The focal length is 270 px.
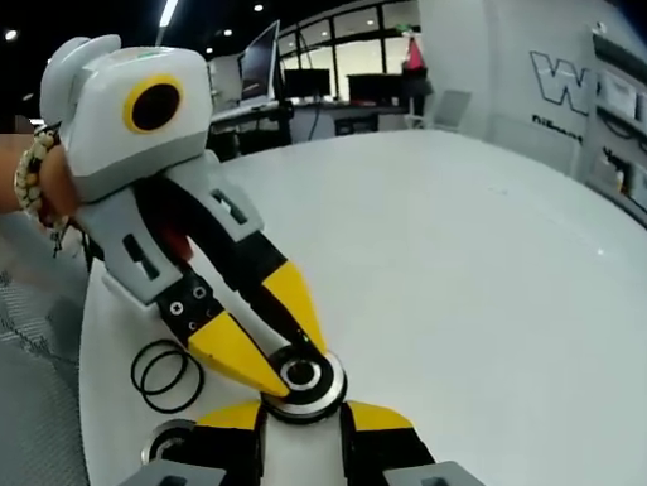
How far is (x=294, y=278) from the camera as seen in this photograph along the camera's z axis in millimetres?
126

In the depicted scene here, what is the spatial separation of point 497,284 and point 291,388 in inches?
7.42

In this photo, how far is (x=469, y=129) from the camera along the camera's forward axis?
1.739 meters

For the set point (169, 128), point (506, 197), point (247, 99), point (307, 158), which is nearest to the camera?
point (169, 128)

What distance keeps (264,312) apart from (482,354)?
13.8cm

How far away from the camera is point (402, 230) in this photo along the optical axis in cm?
26.8

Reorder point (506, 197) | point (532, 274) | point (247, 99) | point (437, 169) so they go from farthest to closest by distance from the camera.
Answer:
point (247, 99), point (437, 169), point (506, 197), point (532, 274)

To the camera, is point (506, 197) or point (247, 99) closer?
point (506, 197)

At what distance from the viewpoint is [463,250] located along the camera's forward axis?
236 millimetres

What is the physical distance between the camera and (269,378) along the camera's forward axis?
0.325 ft

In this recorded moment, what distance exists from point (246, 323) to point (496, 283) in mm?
205

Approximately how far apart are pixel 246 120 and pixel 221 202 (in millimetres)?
626

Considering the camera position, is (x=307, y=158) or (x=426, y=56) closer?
(x=307, y=158)

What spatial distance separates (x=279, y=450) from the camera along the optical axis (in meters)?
0.097

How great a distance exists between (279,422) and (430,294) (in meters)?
0.138

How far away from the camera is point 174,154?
0.371 feet

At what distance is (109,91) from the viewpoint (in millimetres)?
63

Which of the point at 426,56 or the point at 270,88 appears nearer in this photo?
the point at 270,88

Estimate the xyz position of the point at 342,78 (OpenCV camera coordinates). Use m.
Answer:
(0.304, -2.344, 3.285)

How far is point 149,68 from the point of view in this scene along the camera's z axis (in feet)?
0.235

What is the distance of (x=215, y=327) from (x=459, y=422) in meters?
0.131

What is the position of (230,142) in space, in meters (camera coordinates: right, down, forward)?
(-1.118, -1.264, 2.978)

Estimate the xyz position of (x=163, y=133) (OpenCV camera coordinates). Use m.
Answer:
(-0.069, -0.050, 0.095)
